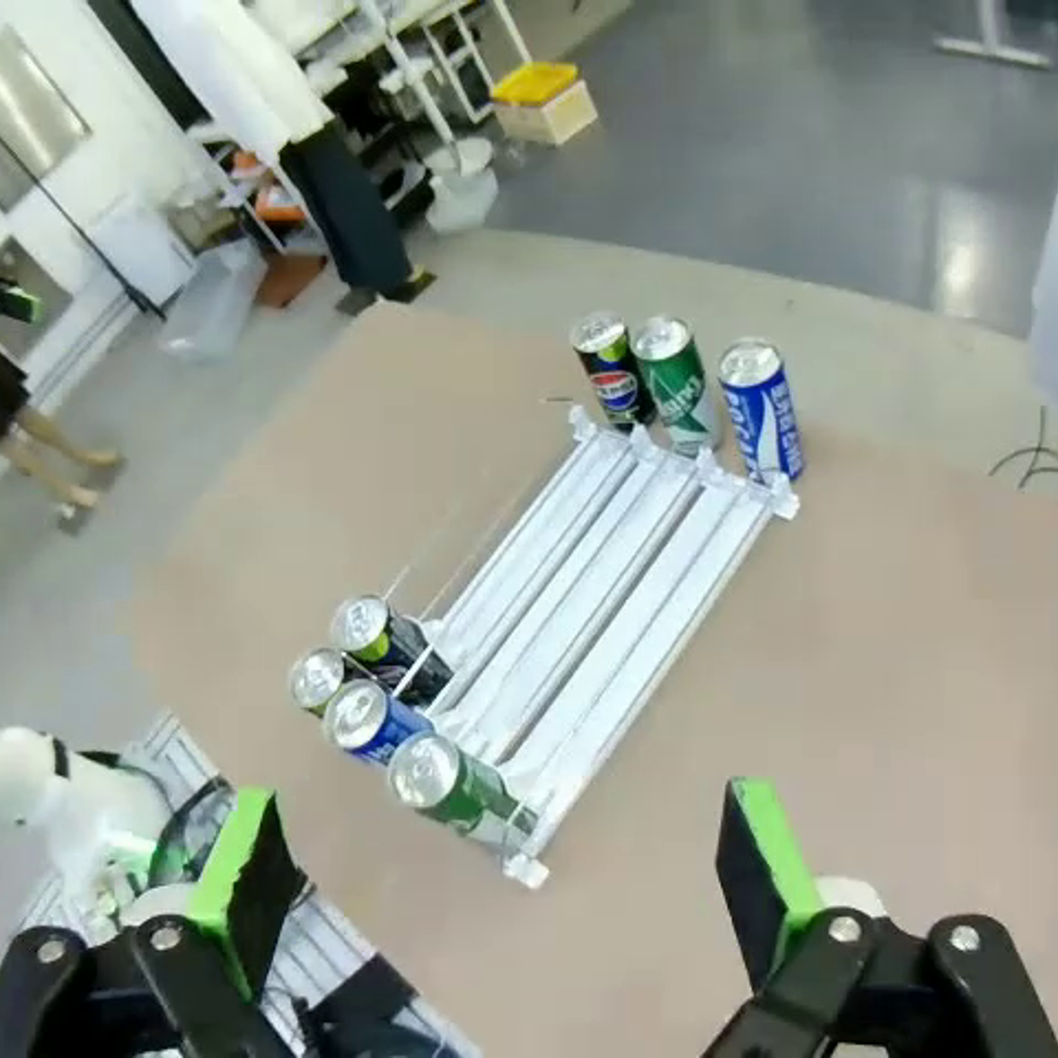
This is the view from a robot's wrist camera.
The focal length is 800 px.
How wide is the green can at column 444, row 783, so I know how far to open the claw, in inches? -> Around 1.8 inches, I'd say.
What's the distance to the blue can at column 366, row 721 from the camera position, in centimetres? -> Somewhere near 53.5 centimetres.
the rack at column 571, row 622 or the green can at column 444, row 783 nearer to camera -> The green can sits closer.
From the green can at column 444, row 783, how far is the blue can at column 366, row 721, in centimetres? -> I get 8.1 centimetres.
